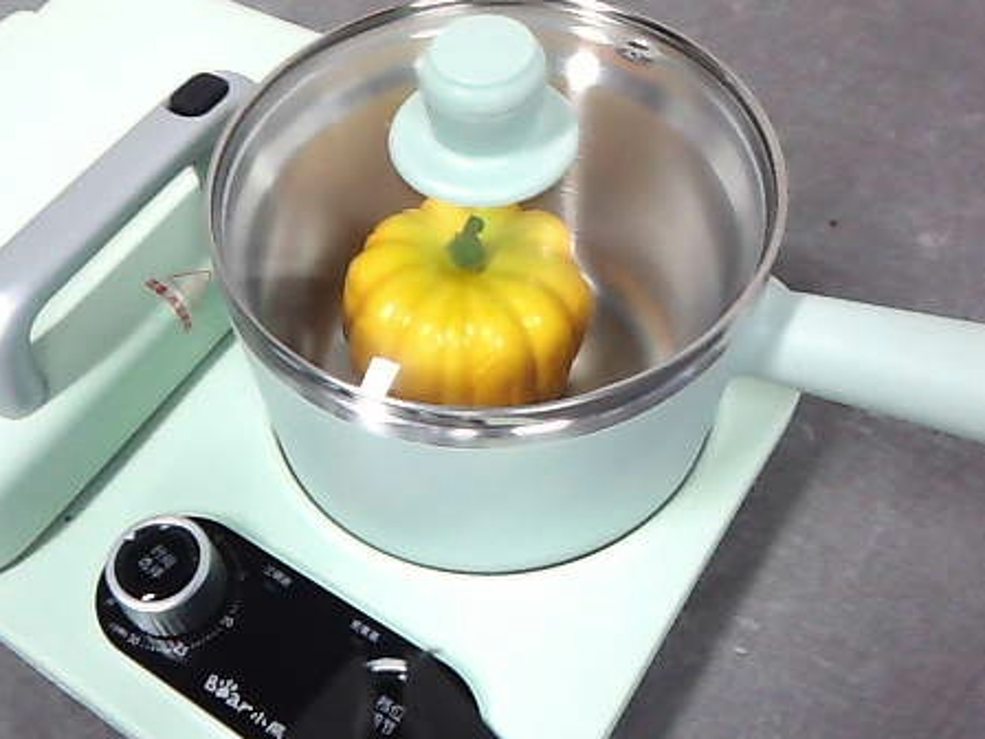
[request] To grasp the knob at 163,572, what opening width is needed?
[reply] 3.3 centimetres
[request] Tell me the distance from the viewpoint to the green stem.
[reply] 30.9 centimetres
